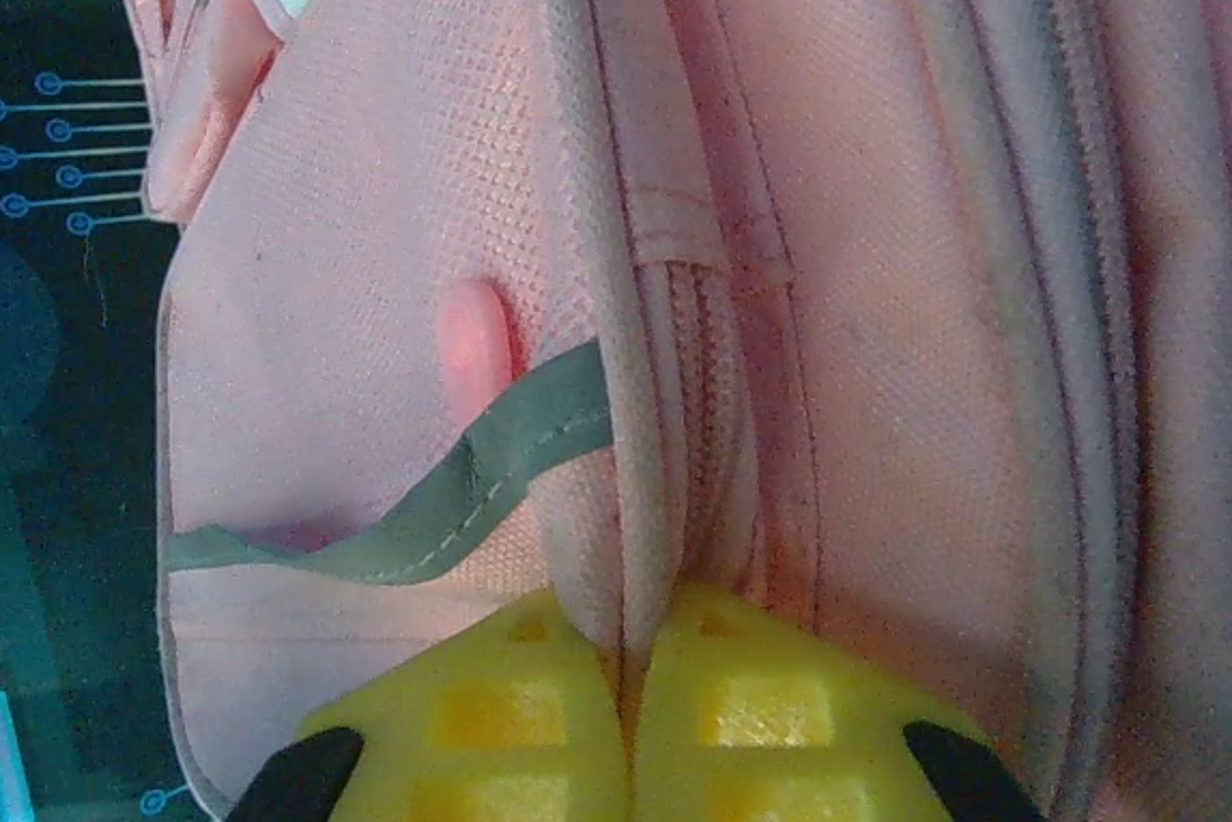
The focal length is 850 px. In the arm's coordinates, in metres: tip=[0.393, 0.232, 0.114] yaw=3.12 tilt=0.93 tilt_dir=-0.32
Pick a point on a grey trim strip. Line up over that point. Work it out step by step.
Grey trim strip: pixel (433, 502)
Spot straight below the gripper: (630, 633)
Gap right in the image ≈ -0.023 m
Gap up in the image ≈ 0.012 m
Image right, in the arm's axes = (cos(yaw), sin(yaw)) = (cos(3.12), sin(3.12)) = (-1.000, 0.022)
Image up, in the arm's axes = (-sin(yaw), cos(yaw)) = (-0.022, -1.000)
Move = gap right × image right + gap up × image up = -0.023 × (-1.000, 0.022) + 0.012 × (-0.022, -1.000) = (0.023, -0.013) m
Target = tip + move = (0.393, 0.232) + (0.023, -0.013) = (0.416, 0.219) m
Distance to move = √(0.023² + (-0.013)²) = 0.026 m
Already lined up (within 0.02 m)? 0.026 ≥ 0.02, so no
